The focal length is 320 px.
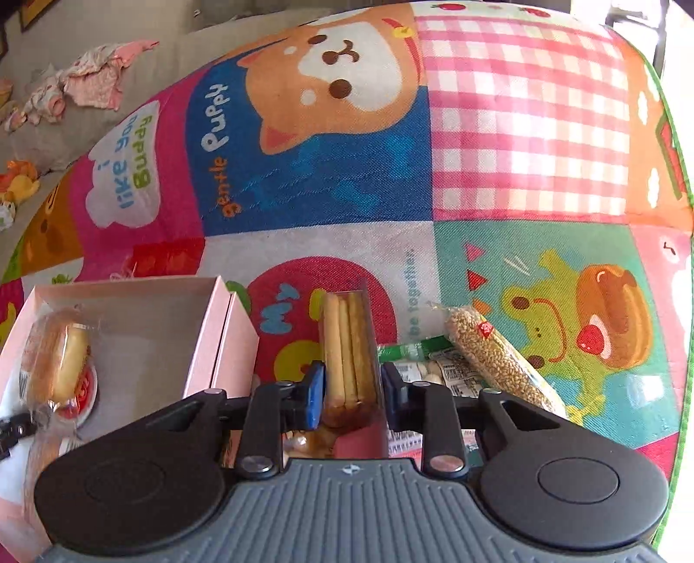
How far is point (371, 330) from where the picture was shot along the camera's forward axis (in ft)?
0.520

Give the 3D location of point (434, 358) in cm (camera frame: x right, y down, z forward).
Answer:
(5.0, 4.0, 18.9)

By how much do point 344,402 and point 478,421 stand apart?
71 millimetres

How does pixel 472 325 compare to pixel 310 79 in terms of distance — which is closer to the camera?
pixel 472 325

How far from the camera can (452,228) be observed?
0.240 metres

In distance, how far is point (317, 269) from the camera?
245 mm

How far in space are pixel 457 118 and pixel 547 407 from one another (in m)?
0.200

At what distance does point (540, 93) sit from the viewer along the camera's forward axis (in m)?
0.185

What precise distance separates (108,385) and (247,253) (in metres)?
0.159

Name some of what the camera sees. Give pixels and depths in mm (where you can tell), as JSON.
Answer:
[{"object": "plush toy", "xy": [20, 182]}, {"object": "green-and-white packet", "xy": [417, 351], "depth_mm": 198}, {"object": "long grain bar packet", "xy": [495, 360], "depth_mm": 163}, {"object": "bun", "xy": [57, 360]}, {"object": "box", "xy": [200, 338], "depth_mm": 136}]

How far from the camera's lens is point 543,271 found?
0.215 meters

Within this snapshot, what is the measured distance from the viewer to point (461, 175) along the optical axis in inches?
8.82

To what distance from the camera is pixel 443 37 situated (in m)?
0.186

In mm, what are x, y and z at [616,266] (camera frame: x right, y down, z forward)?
(223, -21, 204)

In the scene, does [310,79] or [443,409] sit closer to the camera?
[443,409]

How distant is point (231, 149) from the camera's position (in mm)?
231

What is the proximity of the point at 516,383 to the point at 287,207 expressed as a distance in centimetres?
20.8

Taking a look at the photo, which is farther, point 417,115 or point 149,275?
point 149,275
